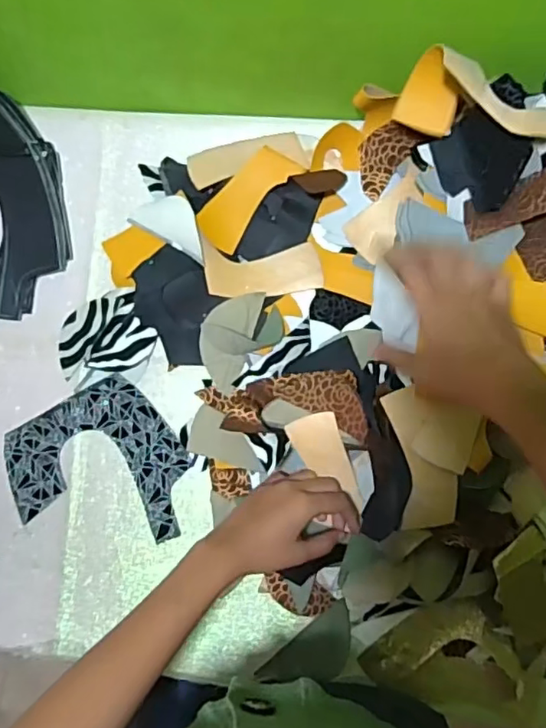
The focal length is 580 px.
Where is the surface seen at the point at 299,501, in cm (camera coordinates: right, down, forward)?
(2.3, 11.7, 49.4)

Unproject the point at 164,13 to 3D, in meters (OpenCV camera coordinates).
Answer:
(-0.090, -0.290, 0.483)

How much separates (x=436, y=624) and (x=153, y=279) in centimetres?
44.5

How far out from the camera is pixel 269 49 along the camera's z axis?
1.697 ft

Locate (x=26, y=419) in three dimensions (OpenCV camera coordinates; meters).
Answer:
(-0.267, 0.060, 0.623)

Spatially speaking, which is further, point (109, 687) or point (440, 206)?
point (440, 206)

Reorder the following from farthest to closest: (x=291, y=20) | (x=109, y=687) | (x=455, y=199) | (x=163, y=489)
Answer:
(x=163, y=489), (x=455, y=199), (x=291, y=20), (x=109, y=687)

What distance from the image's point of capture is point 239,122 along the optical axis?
0.638 m

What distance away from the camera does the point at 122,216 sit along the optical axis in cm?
64.3

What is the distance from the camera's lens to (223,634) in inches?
22.89

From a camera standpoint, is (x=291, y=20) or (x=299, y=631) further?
(x=299, y=631)

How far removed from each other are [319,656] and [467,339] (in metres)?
0.365

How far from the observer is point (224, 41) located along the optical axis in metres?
0.511

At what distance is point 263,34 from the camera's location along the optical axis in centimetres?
49.9

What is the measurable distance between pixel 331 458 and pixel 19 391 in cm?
34.9

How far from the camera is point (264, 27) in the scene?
1.608ft

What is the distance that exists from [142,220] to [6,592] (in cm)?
42.4

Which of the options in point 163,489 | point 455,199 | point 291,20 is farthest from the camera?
point 163,489

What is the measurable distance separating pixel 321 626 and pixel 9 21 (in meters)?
0.642

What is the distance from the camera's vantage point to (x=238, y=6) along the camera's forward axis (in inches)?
18.48

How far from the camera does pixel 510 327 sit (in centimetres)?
39.7

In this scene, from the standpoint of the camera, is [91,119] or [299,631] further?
[91,119]

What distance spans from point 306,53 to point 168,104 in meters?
0.163
